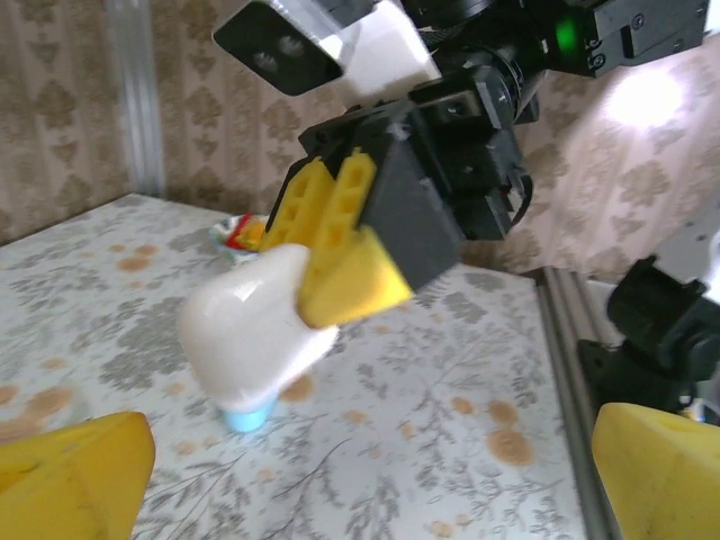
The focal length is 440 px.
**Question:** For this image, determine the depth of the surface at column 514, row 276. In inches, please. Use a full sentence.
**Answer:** In this image, the depth of the surface at column 514, row 276 is roughly 26.5 in.

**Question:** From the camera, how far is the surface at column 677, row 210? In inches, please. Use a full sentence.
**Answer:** The surface at column 677, row 210 appears at a camera distance of 25.0 in.

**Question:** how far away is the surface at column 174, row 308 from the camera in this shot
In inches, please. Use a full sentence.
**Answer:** The range from the camera to the surface at column 174, row 308 is 19.6 in.

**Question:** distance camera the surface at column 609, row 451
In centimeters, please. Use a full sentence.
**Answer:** The estimated depth of the surface at column 609, row 451 from the camera is 9.1 cm.

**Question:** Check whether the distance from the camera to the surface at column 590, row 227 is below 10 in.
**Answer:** Nope

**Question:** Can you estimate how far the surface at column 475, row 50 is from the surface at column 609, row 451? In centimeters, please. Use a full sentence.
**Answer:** The distance of the surface at column 609, row 451 from the surface at column 475, row 50 is about 18.8 cm.

